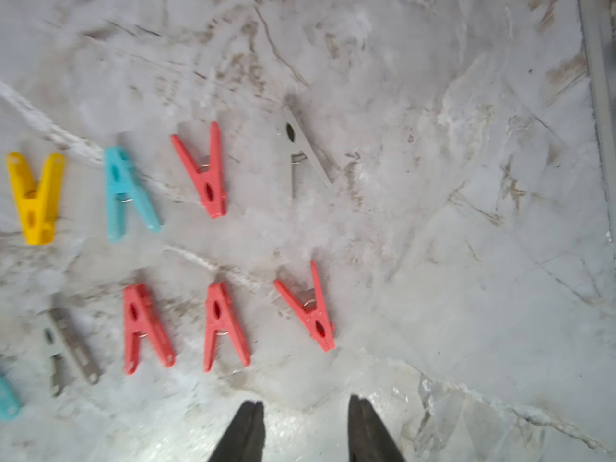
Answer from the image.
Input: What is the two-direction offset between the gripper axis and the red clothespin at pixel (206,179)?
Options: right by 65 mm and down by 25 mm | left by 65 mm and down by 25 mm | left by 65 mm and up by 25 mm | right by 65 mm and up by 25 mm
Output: left by 65 mm and up by 25 mm
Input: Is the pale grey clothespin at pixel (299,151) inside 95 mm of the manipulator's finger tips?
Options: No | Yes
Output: No
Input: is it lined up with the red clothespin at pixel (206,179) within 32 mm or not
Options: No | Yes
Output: No
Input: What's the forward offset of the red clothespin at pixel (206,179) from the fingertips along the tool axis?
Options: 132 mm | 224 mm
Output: 132 mm
